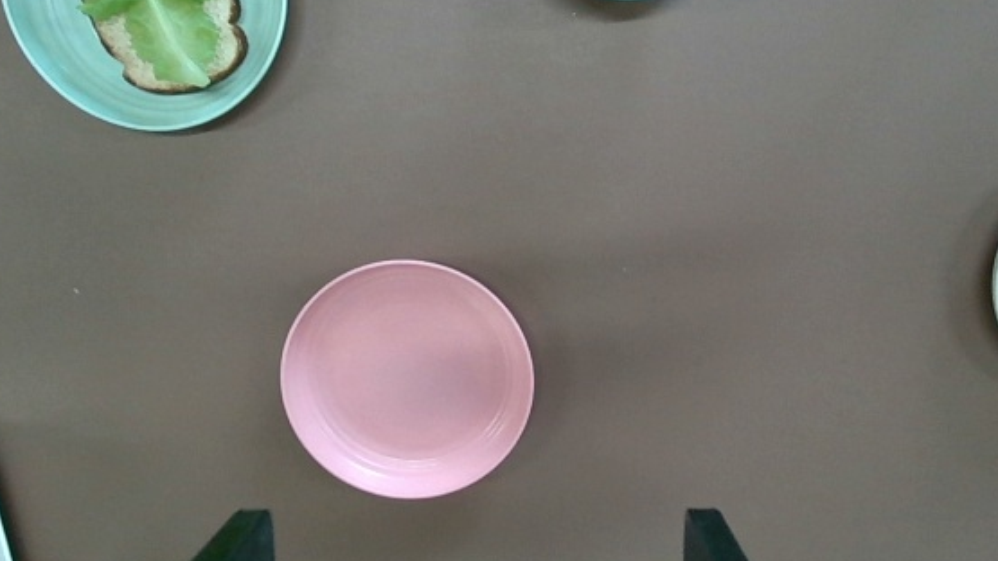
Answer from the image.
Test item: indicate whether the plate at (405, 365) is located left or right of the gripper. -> left
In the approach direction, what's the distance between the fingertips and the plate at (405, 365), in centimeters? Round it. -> 40 cm
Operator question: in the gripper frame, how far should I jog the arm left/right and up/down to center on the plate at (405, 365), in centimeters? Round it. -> left: 9 cm; down: 6 cm
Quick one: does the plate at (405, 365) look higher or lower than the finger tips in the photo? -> higher
